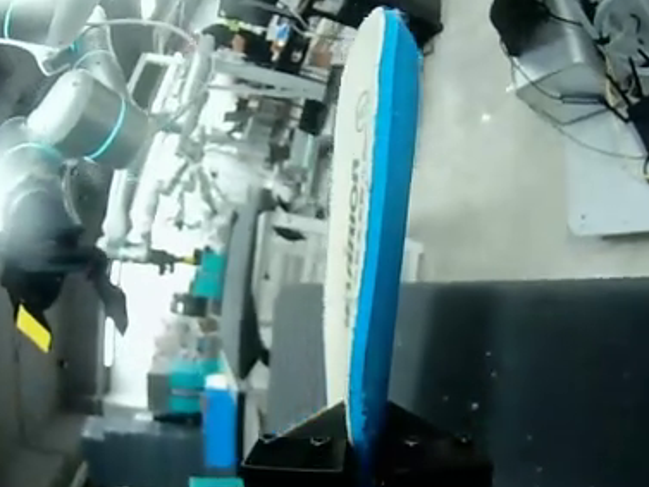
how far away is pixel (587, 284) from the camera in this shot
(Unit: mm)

Its depth is about 134 millimeters.

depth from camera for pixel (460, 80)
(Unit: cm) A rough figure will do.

148 centimeters from the camera.

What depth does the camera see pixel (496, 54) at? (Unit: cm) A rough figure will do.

It's about 125 centimeters away.

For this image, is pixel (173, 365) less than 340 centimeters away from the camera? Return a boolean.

True

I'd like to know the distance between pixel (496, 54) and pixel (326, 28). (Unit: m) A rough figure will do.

Estimated: 1.94 meters.

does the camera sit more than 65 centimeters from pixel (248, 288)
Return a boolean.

True

